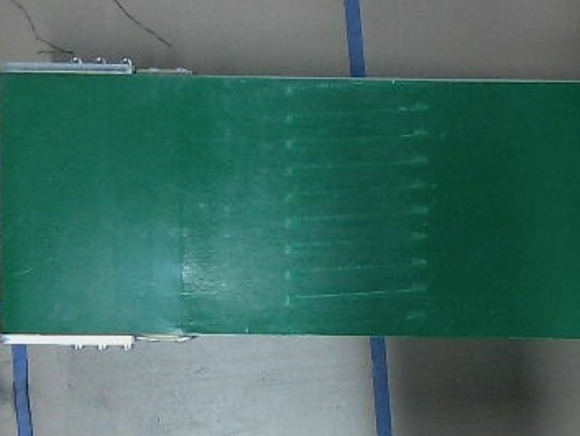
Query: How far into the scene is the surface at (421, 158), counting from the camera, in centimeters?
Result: about 44.0cm
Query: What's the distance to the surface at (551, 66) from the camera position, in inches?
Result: about 19.7in
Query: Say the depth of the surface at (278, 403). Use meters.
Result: about 0.516m
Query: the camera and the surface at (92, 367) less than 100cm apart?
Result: yes
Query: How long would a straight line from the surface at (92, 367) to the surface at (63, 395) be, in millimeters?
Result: about 28mm
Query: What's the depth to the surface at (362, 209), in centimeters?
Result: about 44.2cm
